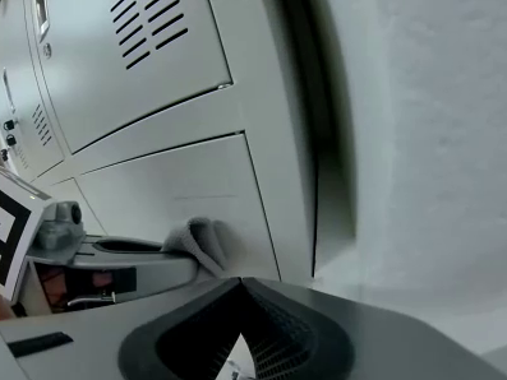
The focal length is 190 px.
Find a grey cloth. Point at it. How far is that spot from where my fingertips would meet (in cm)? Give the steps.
Where the fingertips would meet: at (236, 271), depth ≈ 10.7 cm
Grey cloth: at (196, 239), depth ≈ 16.1 cm
Forward = object depth − fingertip depth = 16.1 − 10.7 = 5.4 cm
Right of the fingertips ≈ -3.8 cm
Down from the fingertips ≈ -0.2 cm
Straight-line distance = √(forward² + right² + down²) = √(5.4² + (-3.8)² + (-0.2)²) = 6.6 cm
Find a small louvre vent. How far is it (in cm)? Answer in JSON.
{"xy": [148, 18], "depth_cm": 10.3}
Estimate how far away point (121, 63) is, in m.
0.126
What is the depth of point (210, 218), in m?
0.173
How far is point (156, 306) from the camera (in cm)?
6.4
